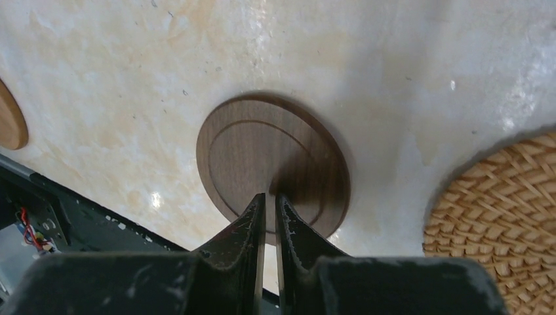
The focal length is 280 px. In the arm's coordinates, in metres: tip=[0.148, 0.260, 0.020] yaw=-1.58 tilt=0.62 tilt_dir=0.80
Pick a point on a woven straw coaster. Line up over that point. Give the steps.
Woven straw coaster: at (491, 226)
Going straight down, the gripper lands at: (279, 189)
Gap right in the picture ≈ 0.094 m
Gap up in the picture ≈ 0.014 m (measured in the arm's xy plane; from this camera angle, the point appears below the landing spot)
Picture right, in the arm's axes = (cos(yaw), sin(yaw)) = (cos(-1.58), sin(-1.58)) = (-0.009, -1.000)
Picture up, in the arm's axes = (-sin(yaw), cos(yaw)) = (1.000, -0.009)
Move = gap right · picture right + gap up · picture up = 0.094 · (-0.009, -1.000) + 0.014 · (1.000, -0.009) = (0.013, -0.094) m
Goal = tip + move = (0.148, 0.260) + (0.013, -0.094) = (0.161, 0.166) m
Distance to move = √(0.013² + (-0.094)²) = 0.095 m
Lined up before the move (within 0.02 m)? 0.095 ≥ 0.02, so no
